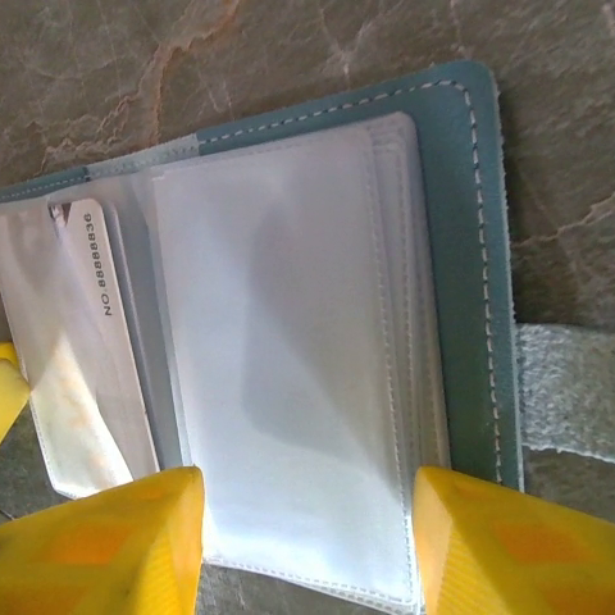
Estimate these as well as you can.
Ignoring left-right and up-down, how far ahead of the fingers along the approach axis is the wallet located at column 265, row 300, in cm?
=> 1.8
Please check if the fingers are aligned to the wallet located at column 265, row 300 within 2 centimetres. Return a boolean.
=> False
